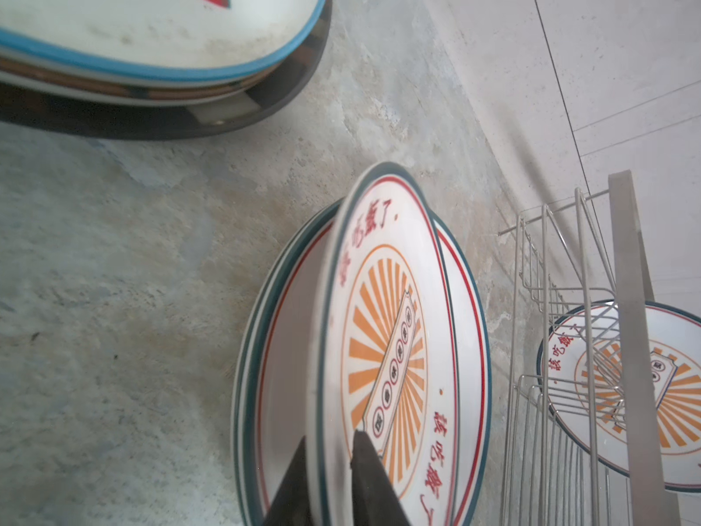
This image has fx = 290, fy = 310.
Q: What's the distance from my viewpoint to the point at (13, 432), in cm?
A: 7.4
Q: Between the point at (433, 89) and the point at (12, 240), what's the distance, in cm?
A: 30.5
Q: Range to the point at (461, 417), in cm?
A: 20.2
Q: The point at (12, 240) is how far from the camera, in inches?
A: 3.1
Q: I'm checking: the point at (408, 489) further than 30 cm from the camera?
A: no
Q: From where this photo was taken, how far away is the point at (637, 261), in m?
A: 0.229
